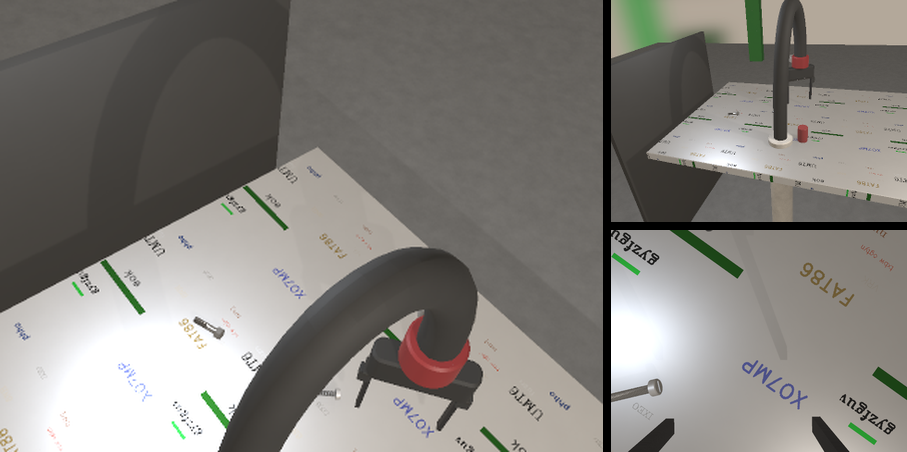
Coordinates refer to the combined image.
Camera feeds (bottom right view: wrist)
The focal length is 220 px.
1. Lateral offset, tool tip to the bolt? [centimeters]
Roughly 8.3 centimetres to the left for the bolt.
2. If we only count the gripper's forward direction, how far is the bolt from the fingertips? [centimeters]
Looks like 2.8 centimetres.
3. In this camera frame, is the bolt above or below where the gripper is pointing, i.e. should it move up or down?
Should be up.
